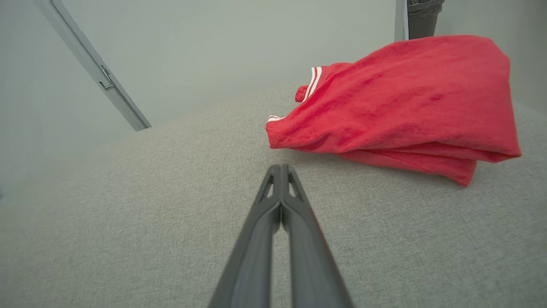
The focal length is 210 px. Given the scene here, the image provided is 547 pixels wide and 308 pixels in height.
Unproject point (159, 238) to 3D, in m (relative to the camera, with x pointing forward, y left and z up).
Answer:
(0.221, 0.121, -0.093)

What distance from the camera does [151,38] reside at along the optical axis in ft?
1.987

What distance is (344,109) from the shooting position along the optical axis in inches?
8.49

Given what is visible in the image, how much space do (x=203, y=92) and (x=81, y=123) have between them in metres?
0.447

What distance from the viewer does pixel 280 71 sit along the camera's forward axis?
27.94 inches

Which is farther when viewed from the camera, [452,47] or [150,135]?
[150,135]

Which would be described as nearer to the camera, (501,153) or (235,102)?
(501,153)

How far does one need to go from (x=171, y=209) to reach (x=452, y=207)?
0.908 feet

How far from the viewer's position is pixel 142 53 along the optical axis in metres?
0.627

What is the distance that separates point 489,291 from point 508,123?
12.0cm

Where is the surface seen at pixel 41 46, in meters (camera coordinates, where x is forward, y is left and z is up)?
(0.558, 0.661, 0.301)

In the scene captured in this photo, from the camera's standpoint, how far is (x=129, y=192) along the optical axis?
291 millimetres

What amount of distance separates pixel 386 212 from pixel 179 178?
0.244 meters

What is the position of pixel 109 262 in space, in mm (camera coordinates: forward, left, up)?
(220, 177, -120)

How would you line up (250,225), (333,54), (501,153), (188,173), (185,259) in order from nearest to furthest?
(250,225) < (501,153) < (185,259) < (188,173) < (333,54)

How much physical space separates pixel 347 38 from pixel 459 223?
2.187ft

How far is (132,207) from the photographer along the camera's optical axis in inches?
10.44

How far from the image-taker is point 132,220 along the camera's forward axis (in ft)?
0.820

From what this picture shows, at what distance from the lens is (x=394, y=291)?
0.481 feet

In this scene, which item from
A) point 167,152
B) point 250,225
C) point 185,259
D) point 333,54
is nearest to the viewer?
point 250,225

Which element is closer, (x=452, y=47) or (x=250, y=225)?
(x=250, y=225)

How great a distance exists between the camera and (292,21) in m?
0.623

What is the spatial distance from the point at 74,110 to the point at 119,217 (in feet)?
2.228
